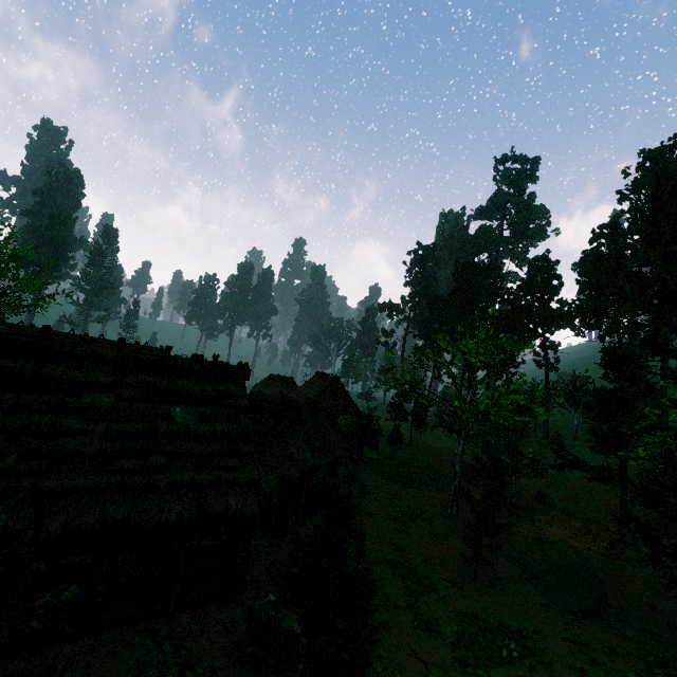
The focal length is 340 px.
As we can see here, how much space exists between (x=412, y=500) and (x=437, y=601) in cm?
1130

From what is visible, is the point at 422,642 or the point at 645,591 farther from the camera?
the point at 645,591

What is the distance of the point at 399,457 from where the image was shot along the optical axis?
3656cm

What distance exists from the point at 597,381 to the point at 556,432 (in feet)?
159

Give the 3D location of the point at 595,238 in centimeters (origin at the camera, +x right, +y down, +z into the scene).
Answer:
(3628, -1414, 4788)

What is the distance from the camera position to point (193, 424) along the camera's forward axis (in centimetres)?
1254

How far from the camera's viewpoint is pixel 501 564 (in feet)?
60.1

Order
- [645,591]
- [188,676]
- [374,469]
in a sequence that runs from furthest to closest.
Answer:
[374,469], [645,591], [188,676]

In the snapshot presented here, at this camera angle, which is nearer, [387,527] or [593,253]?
[387,527]

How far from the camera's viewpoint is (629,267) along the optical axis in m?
45.7

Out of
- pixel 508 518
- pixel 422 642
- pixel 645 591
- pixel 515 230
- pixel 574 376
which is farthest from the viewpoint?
pixel 515 230

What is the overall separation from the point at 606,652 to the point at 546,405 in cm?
4549

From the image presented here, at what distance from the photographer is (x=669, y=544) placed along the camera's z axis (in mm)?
12414

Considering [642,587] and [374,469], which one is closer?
[642,587]

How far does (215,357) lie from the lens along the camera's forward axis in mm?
15305

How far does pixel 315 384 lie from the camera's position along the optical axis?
47.7 meters

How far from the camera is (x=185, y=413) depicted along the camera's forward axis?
12578 mm

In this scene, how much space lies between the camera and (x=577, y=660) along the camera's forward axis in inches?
473

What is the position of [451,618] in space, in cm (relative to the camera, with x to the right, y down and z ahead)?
(440, 1093, 1323)

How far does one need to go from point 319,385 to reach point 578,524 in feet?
97.0

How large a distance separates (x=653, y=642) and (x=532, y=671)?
6906 millimetres

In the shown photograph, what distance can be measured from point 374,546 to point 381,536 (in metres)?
1.55

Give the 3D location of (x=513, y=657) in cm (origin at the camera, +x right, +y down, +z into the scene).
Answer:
(584, 1064, 1129)
